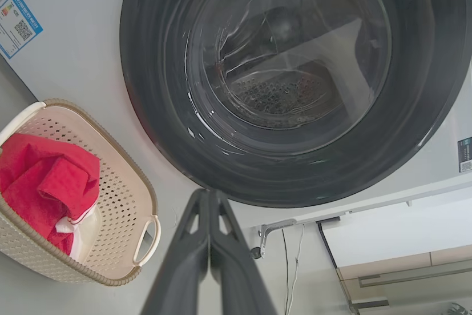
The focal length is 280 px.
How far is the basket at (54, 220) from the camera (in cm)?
41.7
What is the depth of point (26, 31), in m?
0.427
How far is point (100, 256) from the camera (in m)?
0.507
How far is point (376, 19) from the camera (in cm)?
36.9
